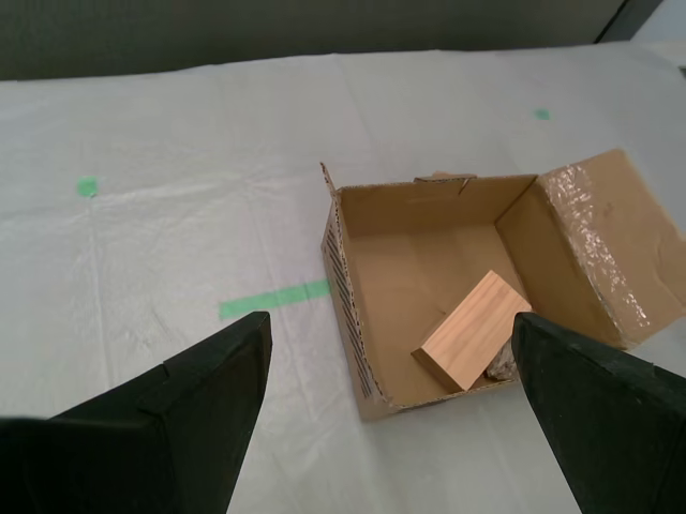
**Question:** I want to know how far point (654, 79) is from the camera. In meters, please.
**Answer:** 0.762m

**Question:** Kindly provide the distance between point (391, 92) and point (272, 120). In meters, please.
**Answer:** 0.188m

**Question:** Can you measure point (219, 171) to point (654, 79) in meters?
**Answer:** 0.790m

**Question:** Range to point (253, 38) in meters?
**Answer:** 0.731m

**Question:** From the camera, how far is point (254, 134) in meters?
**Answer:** 0.542m

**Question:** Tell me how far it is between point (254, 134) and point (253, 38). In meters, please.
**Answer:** 0.299m

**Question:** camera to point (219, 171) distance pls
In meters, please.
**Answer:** 0.507m

